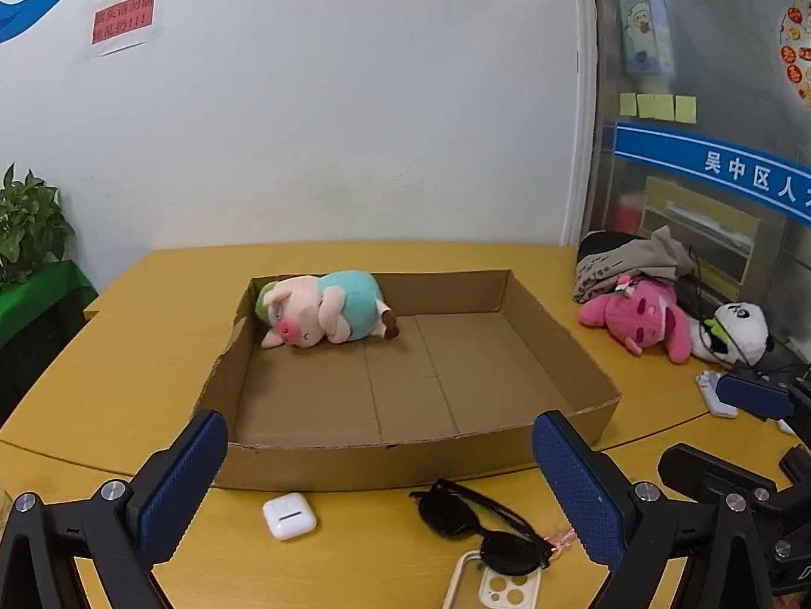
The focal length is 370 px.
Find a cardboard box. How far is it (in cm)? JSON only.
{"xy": [440, 400], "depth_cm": 46.8}
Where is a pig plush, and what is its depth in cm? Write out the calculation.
Location: (337, 305)
Edge pixels: (257, 316), (384, 303)
Span in pixels = sqrt((384 - 257)^2 + (316 - 303)^2) = 128 px
Actual span: about 19.6 cm
Depth = focal length * actual span / span in pixels = 370 * 19.6 / 128 = 56.7 cm
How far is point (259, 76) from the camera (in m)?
0.821
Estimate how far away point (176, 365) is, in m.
0.483
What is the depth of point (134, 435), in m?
0.346
